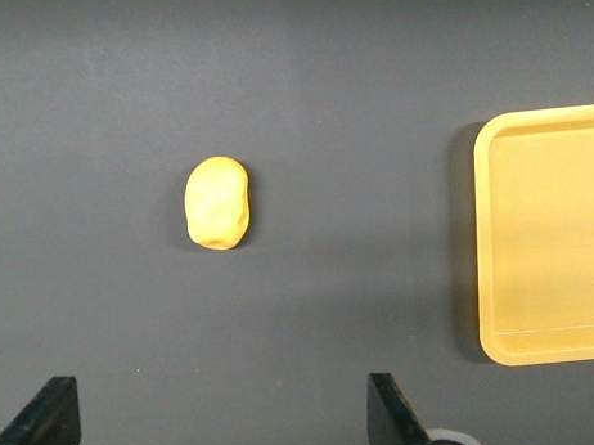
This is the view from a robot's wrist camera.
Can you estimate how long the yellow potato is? 3.6 inches
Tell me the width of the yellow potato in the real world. 2.4 inches
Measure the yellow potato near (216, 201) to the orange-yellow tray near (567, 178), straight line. 14.4 inches
